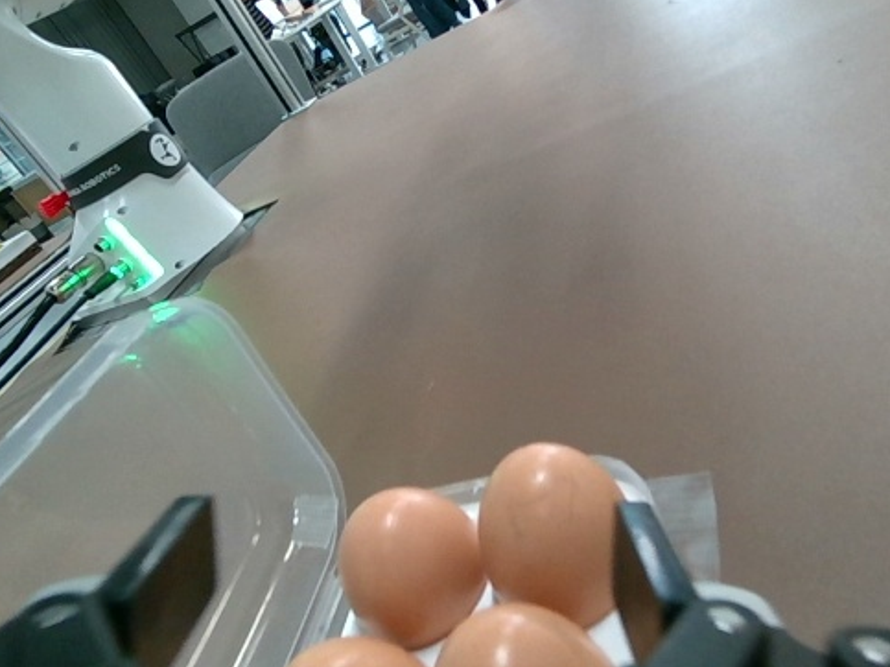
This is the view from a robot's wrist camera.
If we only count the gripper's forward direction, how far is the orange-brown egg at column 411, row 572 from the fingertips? 0.8 inches
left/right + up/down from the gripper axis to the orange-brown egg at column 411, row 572 0.1 inches to the left / 1.0 inches down
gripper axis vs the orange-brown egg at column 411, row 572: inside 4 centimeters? yes
